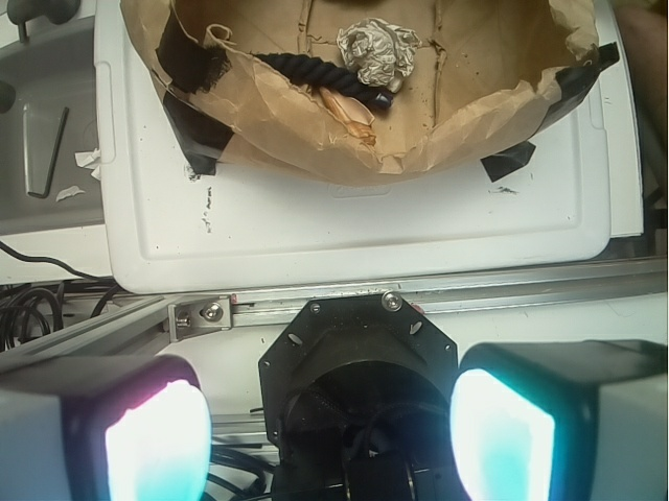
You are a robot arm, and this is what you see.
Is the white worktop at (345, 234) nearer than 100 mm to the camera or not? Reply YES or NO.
NO.
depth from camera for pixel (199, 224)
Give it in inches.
11.7 in.
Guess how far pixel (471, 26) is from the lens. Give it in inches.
10.5 in.
